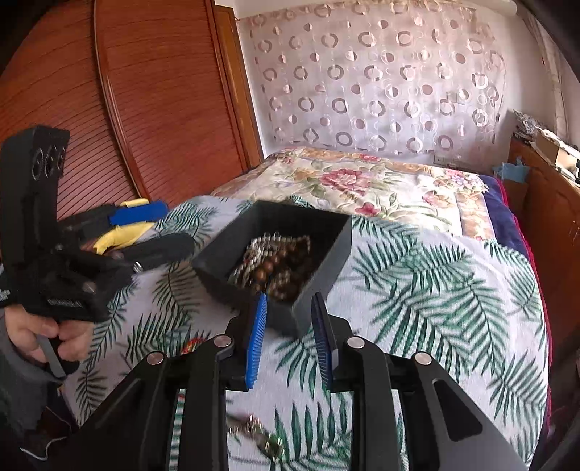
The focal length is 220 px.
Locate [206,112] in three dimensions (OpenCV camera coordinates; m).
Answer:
(-0.441, -0.701, 0.980)

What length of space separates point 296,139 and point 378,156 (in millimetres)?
814

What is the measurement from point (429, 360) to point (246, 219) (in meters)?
0.25

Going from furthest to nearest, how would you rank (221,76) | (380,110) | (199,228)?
(380,110), (221,76), (199,228)

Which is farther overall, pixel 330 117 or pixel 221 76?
pixel 330 117

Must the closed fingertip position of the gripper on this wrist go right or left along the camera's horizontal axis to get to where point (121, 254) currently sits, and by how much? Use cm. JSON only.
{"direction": "left", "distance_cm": 9.1}

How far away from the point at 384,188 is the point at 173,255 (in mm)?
988

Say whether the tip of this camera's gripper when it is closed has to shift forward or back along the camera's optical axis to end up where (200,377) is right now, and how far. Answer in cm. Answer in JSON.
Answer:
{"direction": "back", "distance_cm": 7.3}

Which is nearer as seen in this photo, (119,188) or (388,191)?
(119,188)

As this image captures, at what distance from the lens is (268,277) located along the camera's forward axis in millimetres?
233

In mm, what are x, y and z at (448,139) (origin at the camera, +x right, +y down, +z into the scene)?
(1317, -871, 1346)

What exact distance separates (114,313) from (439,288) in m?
0.42

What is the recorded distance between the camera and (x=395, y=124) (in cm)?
152.7

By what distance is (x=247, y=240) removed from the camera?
281 mm

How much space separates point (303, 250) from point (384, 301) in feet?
0.36

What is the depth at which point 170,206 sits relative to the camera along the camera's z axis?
945mm

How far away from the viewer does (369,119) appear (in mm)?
1611

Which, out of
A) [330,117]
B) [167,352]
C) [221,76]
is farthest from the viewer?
[330,117]

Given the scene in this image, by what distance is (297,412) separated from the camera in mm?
138

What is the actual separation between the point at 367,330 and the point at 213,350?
15.5 cm

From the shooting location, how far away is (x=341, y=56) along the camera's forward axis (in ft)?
4.32

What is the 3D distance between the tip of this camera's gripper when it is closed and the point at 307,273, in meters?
0.10

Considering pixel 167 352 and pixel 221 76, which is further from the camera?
pixel 221 76

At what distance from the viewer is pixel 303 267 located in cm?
24.0

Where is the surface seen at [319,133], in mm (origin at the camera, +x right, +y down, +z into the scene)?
(284, -1040, 1905)

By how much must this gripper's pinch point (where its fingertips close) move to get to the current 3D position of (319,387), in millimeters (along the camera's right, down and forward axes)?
(23, 78, 22)

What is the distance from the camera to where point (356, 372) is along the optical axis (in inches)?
2.58
